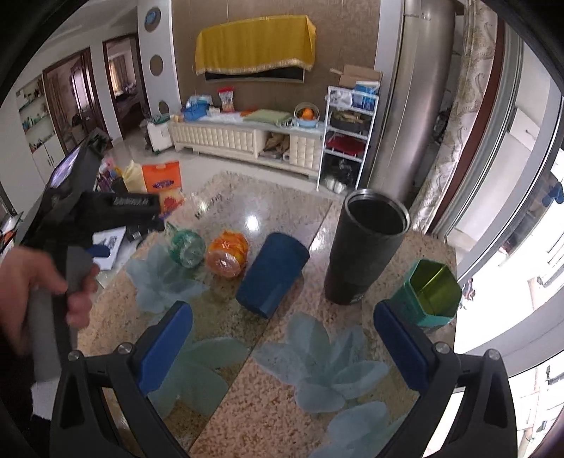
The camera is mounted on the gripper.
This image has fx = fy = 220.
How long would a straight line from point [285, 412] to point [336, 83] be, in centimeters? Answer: 186
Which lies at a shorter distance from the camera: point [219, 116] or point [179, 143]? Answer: point [219, 116]
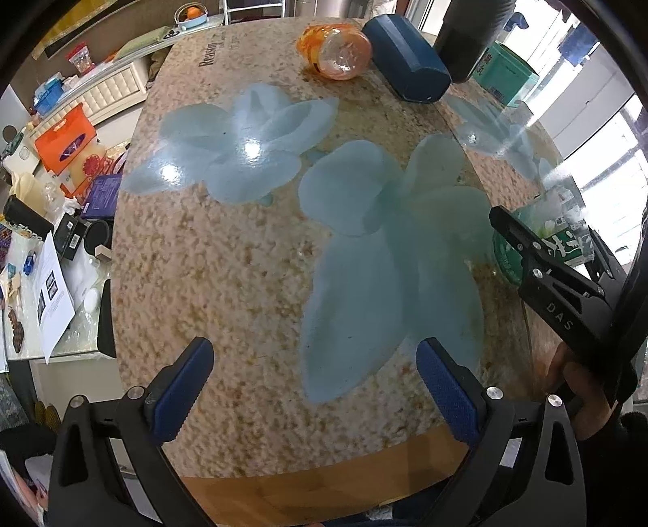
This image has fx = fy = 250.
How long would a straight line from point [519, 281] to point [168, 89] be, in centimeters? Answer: 40
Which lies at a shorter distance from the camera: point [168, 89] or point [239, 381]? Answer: point [239, 381]
